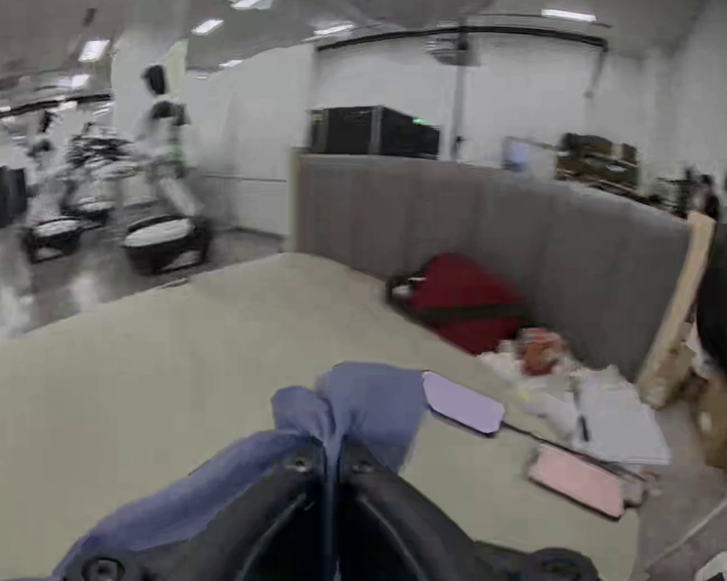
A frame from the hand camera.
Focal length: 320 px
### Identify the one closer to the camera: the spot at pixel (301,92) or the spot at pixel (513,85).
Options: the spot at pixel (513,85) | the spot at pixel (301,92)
the spot at pixel (301,92)

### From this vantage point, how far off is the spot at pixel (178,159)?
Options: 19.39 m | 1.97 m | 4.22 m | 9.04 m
1.97 m

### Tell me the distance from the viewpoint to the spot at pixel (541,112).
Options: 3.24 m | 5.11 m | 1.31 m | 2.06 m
5.11 m

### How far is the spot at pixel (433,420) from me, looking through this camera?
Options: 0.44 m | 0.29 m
0.44 m

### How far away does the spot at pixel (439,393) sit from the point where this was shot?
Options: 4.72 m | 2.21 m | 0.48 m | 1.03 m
0.48 m

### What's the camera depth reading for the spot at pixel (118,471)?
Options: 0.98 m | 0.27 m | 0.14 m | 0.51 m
0.27 m

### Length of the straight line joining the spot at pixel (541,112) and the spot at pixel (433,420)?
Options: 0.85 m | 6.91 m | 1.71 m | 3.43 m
6.91 m

